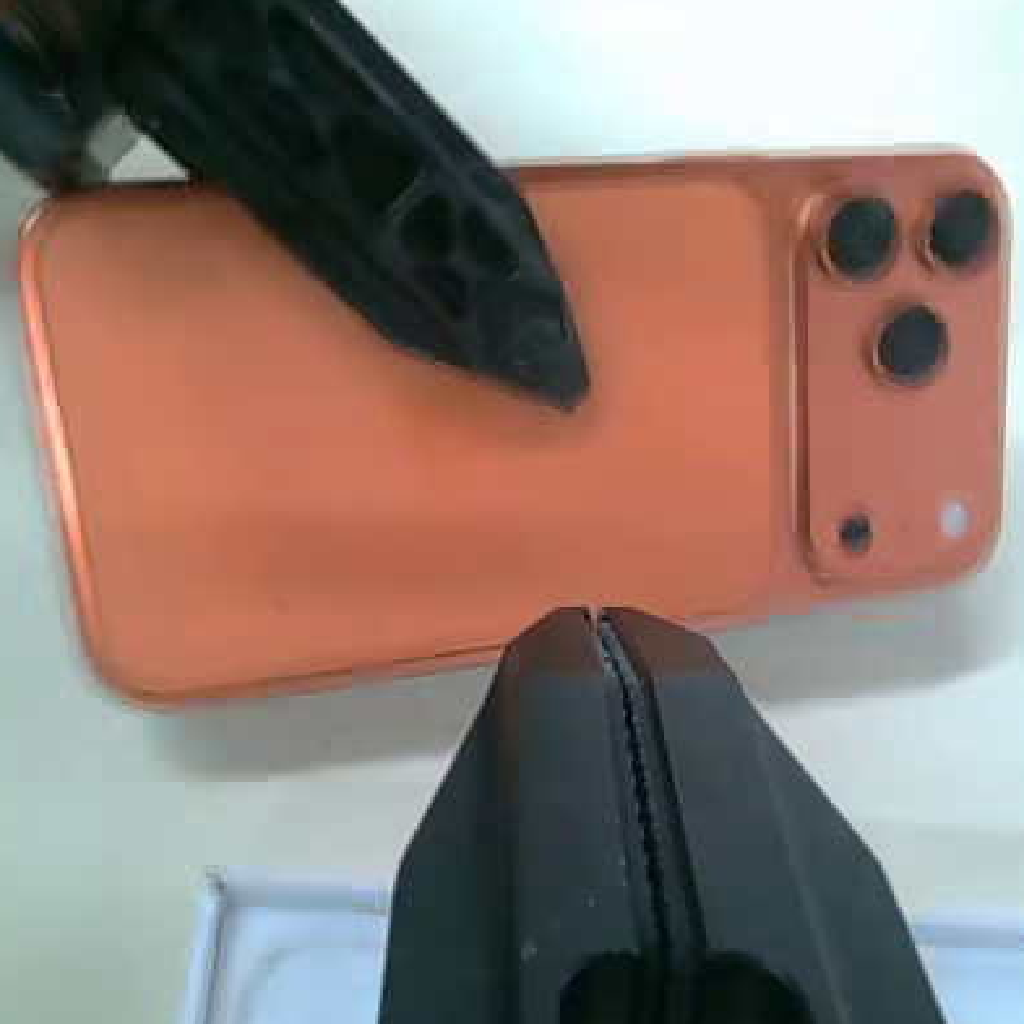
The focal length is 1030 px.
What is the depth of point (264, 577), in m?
0.15
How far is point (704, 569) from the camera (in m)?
0.17
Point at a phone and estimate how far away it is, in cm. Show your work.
Position in the image: (850, 454)
Endpoints: (45, 449), (1001, 403)
Size in the image = sqrt((1001 - 45)^2 + (449 - 403)^2) = 957 px
True size: about 16.0 cm
Distance from the camera = focal length * true size / size in the image = 1030 * 16.0 / 957 = 17.2 cm
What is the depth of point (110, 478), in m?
0.15
